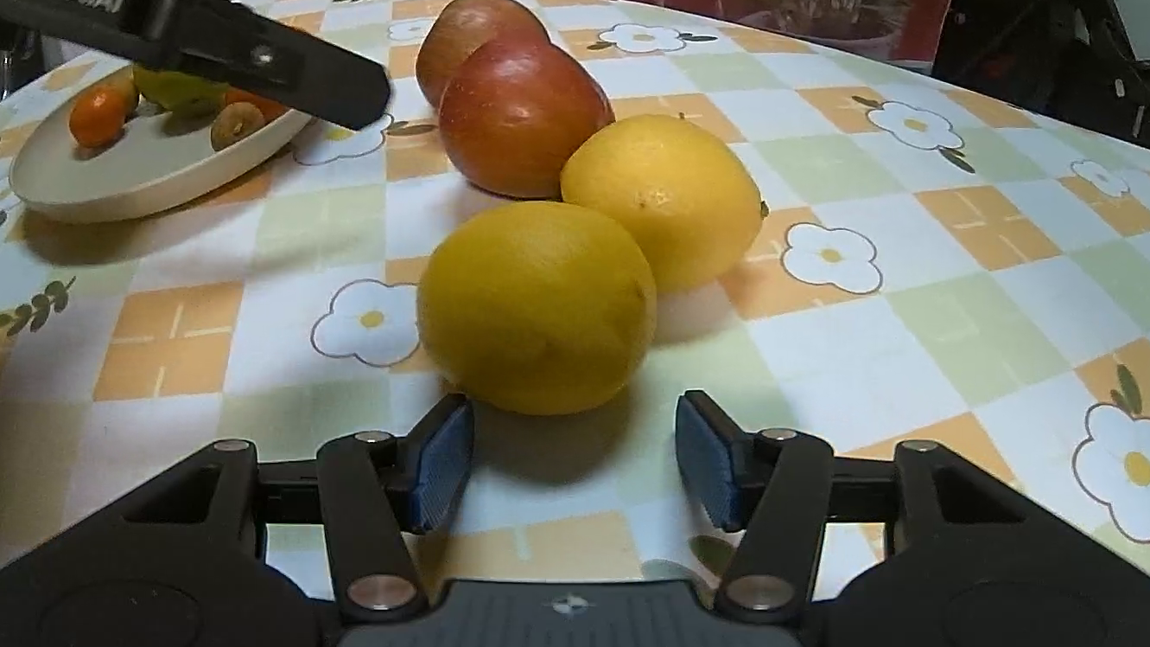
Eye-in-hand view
If the two objects were slid sideways until they lined up along the camera's line of sight, which would block the other from view, the red apple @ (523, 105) or the lemon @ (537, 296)?
Answer:
The lemon
Sorting the red apple and the lemon by pixel row counted from the top, largest first, which ends up first in the list: the red apple or the lemon?
Answer:
The lemon
Suppose a cable pulls the red apple and the lemon toward the lens at the same speed. Does the lemon arrive first?
Answer:
Yes
